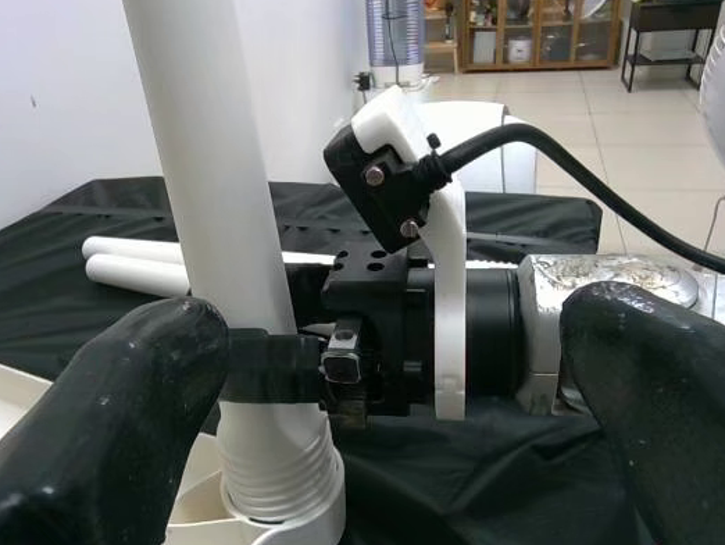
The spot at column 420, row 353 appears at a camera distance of 21.0 centimetres.
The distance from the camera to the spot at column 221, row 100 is 19.9 centimetres.
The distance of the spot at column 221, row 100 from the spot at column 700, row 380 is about 17.5 centimetres.
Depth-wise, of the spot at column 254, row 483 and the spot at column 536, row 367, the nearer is the spot at column 536, row 367.
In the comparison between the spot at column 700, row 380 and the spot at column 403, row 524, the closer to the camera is the spot at column 700, row 380.
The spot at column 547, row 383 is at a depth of 20.3 centimetres.
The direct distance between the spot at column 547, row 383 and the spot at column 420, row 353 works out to 4.6 centimetres.
